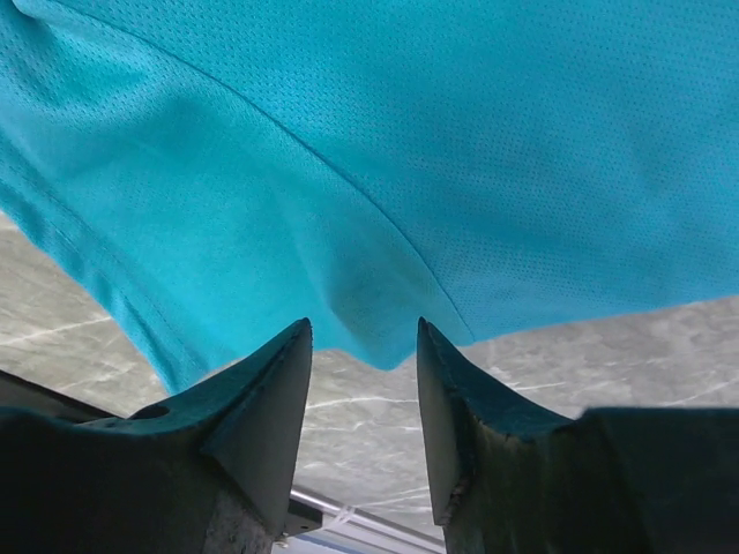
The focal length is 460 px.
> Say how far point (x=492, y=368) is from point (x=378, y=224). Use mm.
100 mm.
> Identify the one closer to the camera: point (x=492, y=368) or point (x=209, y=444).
Point (x=209, y=444).
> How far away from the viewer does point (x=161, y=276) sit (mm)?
162 mm.
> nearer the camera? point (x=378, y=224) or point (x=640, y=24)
Point (x=640, y=24).
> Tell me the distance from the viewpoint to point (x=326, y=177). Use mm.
132 mm.
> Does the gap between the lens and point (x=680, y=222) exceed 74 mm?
Yep.
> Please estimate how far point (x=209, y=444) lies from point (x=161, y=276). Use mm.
115 mm.
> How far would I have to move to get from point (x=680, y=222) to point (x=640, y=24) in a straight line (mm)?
67 mm.
